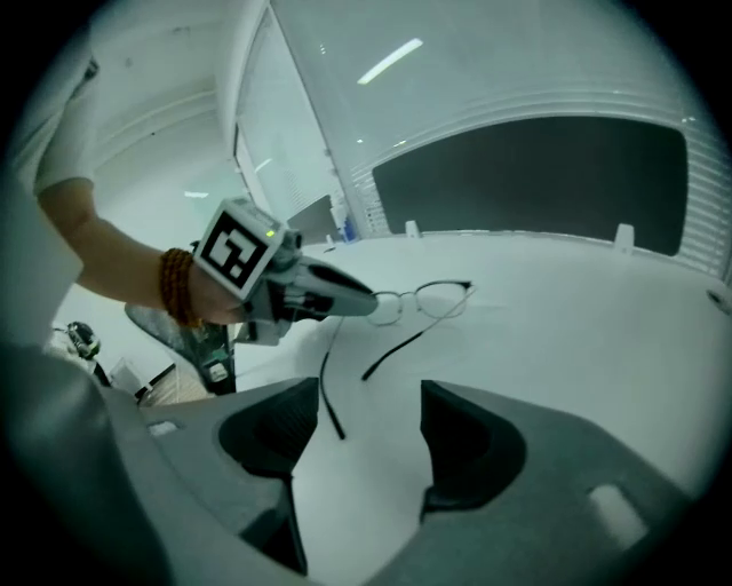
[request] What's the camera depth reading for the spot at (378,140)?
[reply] 45.2 centimeters
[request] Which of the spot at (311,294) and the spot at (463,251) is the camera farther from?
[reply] the spot at (463,251)
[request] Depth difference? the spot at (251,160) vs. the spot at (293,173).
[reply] 36.3 centimeters
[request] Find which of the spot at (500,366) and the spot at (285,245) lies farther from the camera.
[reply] the spot at (285,245)
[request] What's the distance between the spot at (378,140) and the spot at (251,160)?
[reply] 161.2 centimeters
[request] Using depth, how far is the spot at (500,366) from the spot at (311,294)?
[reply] 19.6 centimeters
